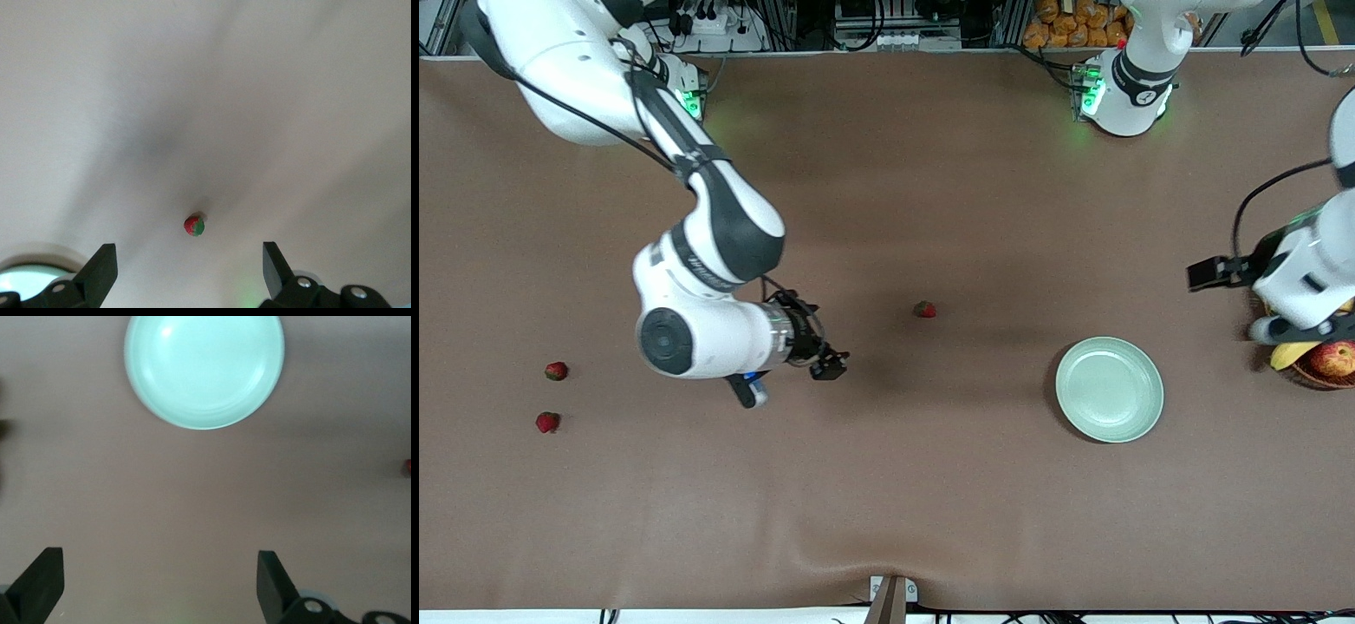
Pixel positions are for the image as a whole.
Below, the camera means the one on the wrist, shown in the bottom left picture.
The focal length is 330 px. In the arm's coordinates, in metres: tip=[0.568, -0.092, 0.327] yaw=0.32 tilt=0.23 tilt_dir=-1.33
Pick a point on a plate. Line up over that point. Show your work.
Plate: at (204, 349)
Spot straight below the gripper: (177, 420)
Gap right in the picture ≈ 0.039 m
Gap up in the picture ≈ 0.092 m
Picture right, in the arm's axes = (cos(yaw), sin(yaw)) = (cos(0.32), sin(0.32)) = (0.949, 0.315)
Picture up, in the arm's axes = (-sin(yaw), cos(yaw)) = (-0.315, 0.949)
Move = gap right × picture right + gap up × picture up = 0.039 × (0.949, 0.315) + 0.092 × (-0.315, 0.949) = (0.008, 0.100) m
Goal = tip + move = (0.568, -0.092) + (0.008, 0.100) = (0.576, 0.008) m
Distance to move = √(0.008² + 0.100²) = 0.100 m
Lined up already (within 0.02 m)? 0.100 ≥ 0.02, so no
